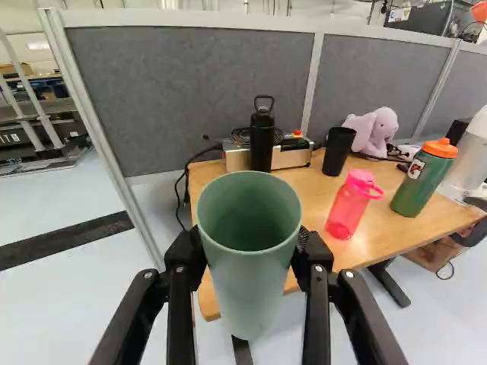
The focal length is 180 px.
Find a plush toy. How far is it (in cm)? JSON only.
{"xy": [374, 130], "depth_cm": 75.3}
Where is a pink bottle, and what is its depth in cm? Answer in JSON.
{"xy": [351, 207], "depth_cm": 39.4}
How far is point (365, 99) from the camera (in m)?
0.918
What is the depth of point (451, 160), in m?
0.413
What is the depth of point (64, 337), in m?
0.790
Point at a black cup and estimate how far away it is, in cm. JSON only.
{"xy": [338, 150], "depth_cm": 63.2}
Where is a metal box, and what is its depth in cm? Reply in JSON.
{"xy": [291, 154], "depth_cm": 70.4}
